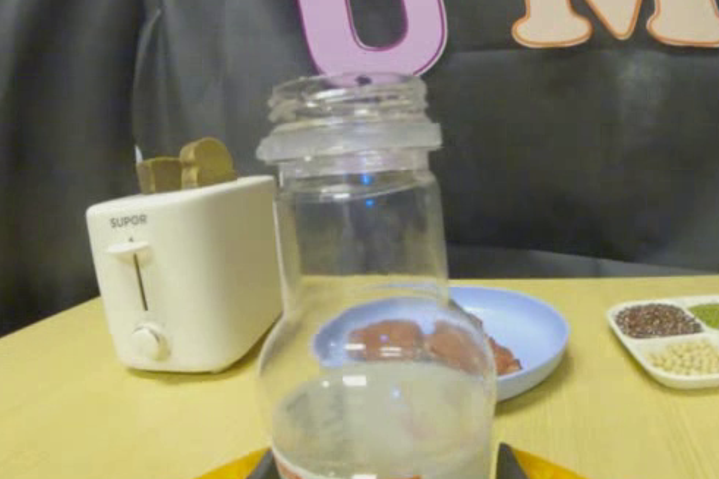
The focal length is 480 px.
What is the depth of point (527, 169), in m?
0.654
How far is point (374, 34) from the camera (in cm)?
67.8
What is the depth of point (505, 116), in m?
0.645
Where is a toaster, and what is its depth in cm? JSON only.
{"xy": [185, 242], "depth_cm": 33.1}
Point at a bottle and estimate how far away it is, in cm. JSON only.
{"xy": [372, 356], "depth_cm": 9.9}
